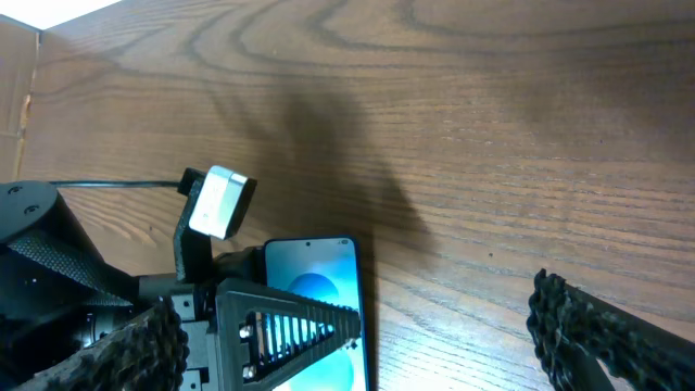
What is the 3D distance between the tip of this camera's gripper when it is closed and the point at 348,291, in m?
0.17

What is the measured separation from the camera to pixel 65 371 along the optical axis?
62 millimetres

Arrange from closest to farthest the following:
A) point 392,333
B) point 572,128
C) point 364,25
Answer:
point 572,128
point 392,333
point 364,25

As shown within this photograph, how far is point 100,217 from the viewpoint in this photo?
1.671ft

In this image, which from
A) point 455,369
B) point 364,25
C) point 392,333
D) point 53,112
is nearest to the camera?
point 455,369

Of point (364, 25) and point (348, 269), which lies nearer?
point (348, 269)

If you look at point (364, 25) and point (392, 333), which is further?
point (364, 25)

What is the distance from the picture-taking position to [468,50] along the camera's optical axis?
253 millimetres

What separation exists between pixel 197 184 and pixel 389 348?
0.18m

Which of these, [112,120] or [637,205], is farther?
[112,120]

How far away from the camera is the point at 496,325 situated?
0.23 metres

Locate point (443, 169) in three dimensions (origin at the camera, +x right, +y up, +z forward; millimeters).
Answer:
(72, 17, 255)

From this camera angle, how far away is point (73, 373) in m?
0.06

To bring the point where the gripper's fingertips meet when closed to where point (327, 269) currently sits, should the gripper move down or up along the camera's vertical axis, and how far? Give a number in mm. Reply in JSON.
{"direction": "down", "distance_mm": 23}

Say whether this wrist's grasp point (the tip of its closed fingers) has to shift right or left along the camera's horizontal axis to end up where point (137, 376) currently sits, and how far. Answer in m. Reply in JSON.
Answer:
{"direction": "left", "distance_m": 0.047}

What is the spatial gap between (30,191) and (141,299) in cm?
8.5

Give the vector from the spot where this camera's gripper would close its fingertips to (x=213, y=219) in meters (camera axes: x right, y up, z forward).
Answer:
(-0.079, 0.019, 0.120)

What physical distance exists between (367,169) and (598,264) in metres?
0.17

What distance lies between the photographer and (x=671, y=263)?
18.6cm

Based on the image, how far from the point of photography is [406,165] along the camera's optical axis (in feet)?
0.89

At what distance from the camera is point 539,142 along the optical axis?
0.735 feet

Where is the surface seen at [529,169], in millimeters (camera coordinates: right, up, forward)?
(119, 15, 226)

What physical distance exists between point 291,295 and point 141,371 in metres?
0.12

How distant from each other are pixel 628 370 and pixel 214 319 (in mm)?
181

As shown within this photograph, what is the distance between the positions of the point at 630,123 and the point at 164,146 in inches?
18.10

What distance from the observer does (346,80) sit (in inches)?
12.02

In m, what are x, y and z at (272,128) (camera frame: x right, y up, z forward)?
(-0.071, 0.064, 0.347)
